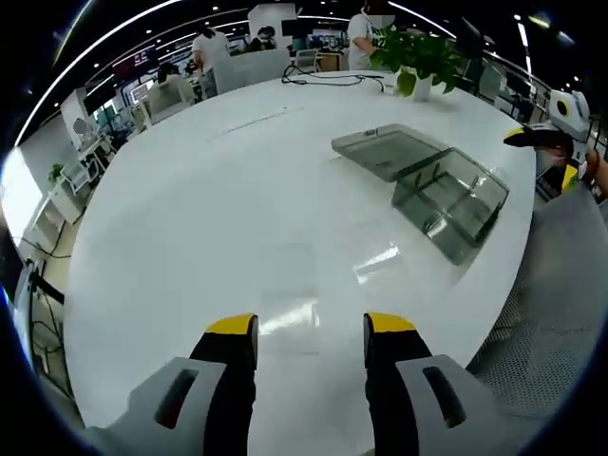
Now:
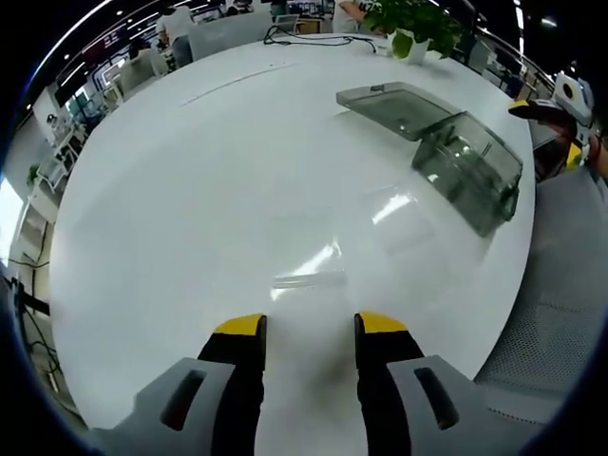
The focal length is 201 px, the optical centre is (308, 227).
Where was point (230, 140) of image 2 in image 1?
[243, 180]
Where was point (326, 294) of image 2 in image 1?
[303, 306]
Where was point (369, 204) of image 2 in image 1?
[347, 238]
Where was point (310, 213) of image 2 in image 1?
[298, 244]
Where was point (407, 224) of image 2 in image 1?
[379, 255]
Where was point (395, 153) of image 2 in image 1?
[378, 192]
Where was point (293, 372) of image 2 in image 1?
[270, 365]
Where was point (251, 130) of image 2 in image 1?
[260, 172]
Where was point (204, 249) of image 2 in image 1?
[215, 265]
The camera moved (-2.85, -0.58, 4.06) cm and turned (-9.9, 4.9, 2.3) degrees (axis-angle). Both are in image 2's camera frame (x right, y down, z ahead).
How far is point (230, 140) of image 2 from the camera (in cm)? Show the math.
In image 1: (243, 180)
Lens distortion: too large to triangulate
Depth ≈ 20.9 cm
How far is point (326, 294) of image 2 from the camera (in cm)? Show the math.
In image 1: (303, 306)
Lens distortion: small
With the camera's turn undone = (303, 306) rotated by (9.9, -4.9, -2.3) degrees = (289, 269)
Disparity in x = 289 - 326 = -37 px
Pixels from centre = 289 - 308 = -19 px
Depth = (focal length * move right - pixels from centre * move ahead) / disparity = (201 * (-2.85) - (-19) * 4.06) / (-37) = (-572.85 - (-77.14)) / (-37) = -495.71 / (-37) = 13.4 cm
